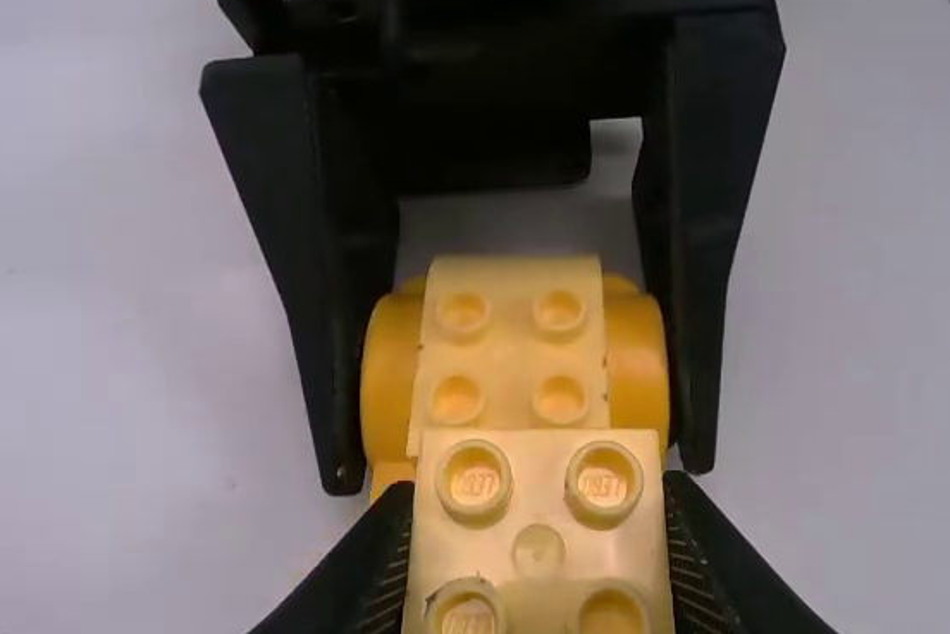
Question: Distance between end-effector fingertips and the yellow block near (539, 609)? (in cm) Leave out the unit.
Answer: 1.3

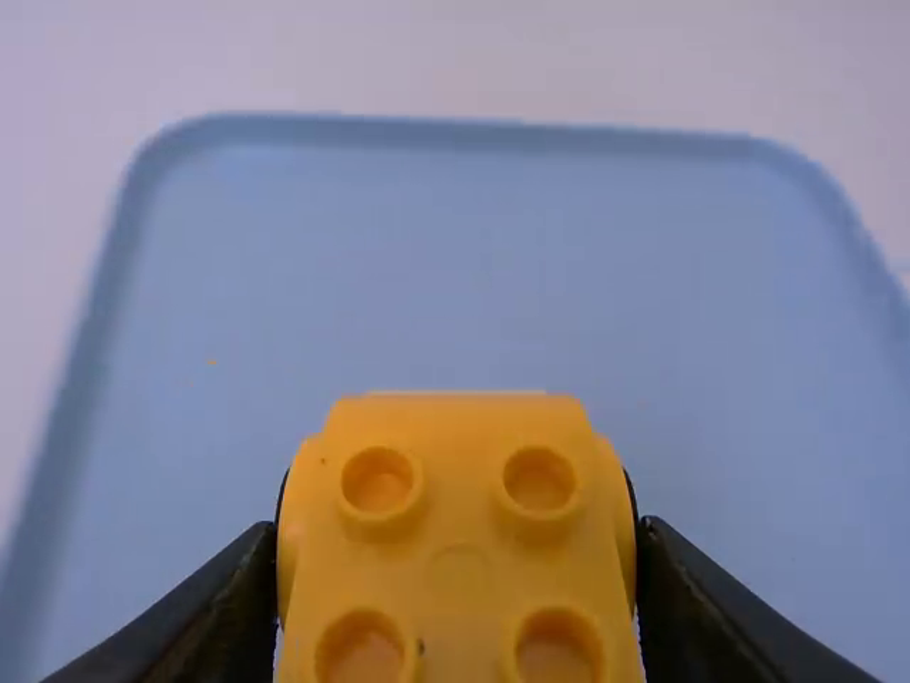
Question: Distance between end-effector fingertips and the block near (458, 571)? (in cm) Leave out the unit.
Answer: 2.0

